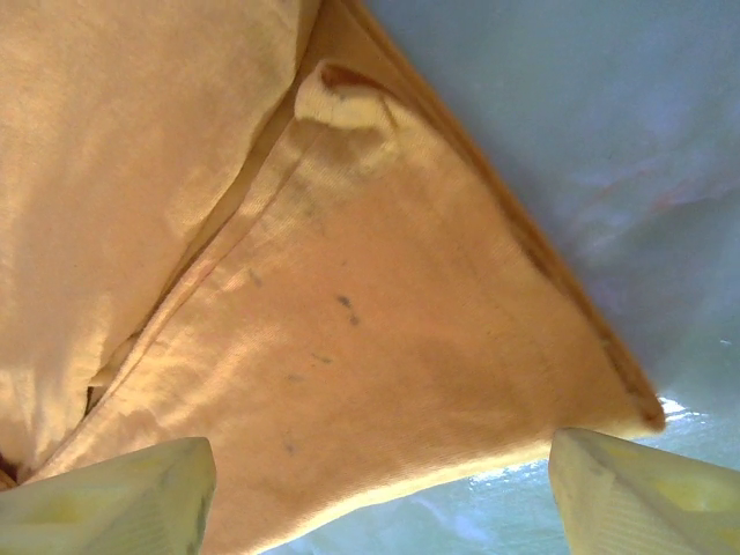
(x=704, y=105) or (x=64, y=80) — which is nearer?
(x=704, y=105)

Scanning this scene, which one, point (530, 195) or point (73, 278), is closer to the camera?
point (530, 195)

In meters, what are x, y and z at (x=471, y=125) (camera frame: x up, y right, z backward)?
(0.034, 0.022, -0.101)

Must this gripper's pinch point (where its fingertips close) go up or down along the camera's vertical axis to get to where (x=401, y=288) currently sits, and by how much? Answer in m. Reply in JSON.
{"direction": "up", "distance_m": 0.034}

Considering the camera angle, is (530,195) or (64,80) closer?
(530,195)

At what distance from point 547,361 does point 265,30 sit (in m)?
0.110

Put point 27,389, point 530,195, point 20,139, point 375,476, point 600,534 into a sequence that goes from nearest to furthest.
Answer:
point 600,534 → point 530,195 → point 375,476 → point 20,139 → point 27,389

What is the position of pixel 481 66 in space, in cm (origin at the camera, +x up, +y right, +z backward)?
(4.5, 2.3, -9.5)

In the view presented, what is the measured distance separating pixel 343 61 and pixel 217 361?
0.368 ft

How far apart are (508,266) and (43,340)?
235mm

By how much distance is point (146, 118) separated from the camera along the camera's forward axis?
0.148 meters

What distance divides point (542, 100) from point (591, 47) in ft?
0.040

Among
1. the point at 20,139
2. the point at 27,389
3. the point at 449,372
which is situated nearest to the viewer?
the point at 449,372

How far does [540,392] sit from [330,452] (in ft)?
0.250

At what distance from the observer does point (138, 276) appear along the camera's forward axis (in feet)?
0.572

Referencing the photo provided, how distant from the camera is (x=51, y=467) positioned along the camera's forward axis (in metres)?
0.268

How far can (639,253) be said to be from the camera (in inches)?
3.67

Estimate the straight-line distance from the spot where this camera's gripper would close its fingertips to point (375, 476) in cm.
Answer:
5.9

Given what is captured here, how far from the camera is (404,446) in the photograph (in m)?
0.136

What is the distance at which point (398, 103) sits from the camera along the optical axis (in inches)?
4.12

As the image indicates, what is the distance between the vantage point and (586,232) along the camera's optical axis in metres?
0.097

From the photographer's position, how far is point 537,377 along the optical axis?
111 mm

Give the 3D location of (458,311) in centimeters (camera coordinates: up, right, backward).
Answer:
(-0.9, 2.2, -11.7)

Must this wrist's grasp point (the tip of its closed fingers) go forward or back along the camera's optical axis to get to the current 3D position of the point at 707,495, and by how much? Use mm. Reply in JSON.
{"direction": "back", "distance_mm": 24}

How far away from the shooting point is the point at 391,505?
0.158m

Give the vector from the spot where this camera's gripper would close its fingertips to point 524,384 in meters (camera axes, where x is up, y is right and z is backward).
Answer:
(0.010, 0.036, -0.020)

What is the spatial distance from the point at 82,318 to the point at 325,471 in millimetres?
133
